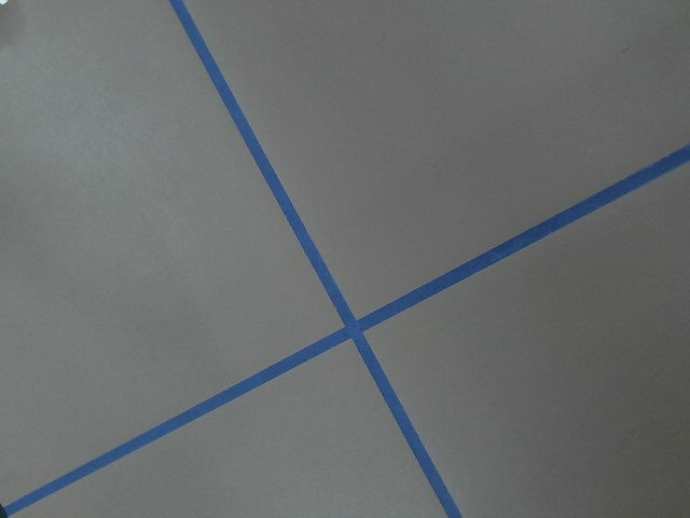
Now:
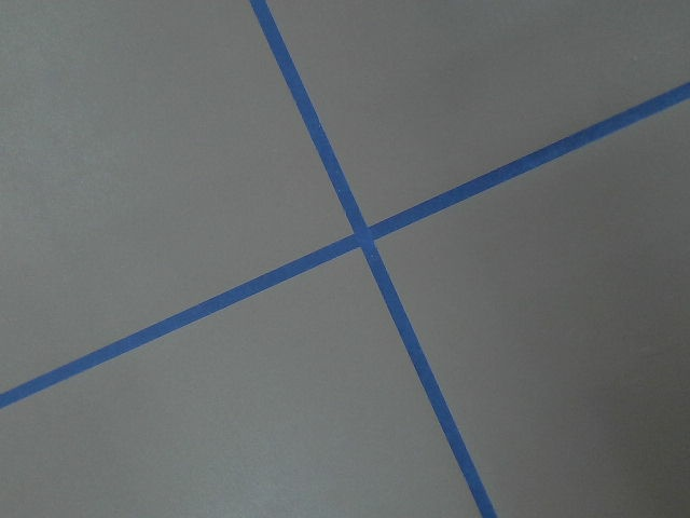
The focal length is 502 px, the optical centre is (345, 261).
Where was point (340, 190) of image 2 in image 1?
[329, 289]
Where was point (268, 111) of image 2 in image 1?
[264, 226]
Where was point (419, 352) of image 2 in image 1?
[412, 431]
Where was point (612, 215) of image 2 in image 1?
[583, 298]
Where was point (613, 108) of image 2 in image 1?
[573, 198]
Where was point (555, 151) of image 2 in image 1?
[520, 242]
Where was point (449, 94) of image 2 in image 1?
[416, 199]
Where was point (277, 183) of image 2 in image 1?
[276, 287]
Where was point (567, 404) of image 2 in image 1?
[558, 479]
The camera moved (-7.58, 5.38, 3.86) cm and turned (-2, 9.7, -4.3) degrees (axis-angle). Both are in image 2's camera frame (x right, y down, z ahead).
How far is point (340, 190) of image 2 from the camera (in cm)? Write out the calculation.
Same point in image 1: (329, 289)
Lens distortion: small
With the camera's turn undone = (329, 289) rotated by (2, -9.7, 4.3) degrees = (241, 267)
Disparity in x = 241 - 340 = -99 px
Pixels from centre = 241 - 345 = -104 px
Depth = (focal length · move right - pixels from centre · move ahead) / disparity = (502 · (-7.58) - (-104) · 3.86) / (-99) = (-3805.16 - (-401.44)) / (-99) = -3403.72 / (-99) = 34.4 cm
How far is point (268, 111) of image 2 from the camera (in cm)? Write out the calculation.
Same point in image 1: (264, 226)
Lens distortion: small
With the camera's turn undone = (264, 226) rotated by (2, -9.7, 4.3) degrees = (177, 197)
Disparity in x = 177 - 268 = -91 px
Pixels from centre = 177 - 345 = -168 px
Depth = (focal length · move right - pixels from centre · move ahead) / disparity = (502 · (-7.58) - (-168) · 3.86) / (-91) = (-3805.16 - (-648.48)) / (-91) = -3156.68 / (-91) = 34.7 cm
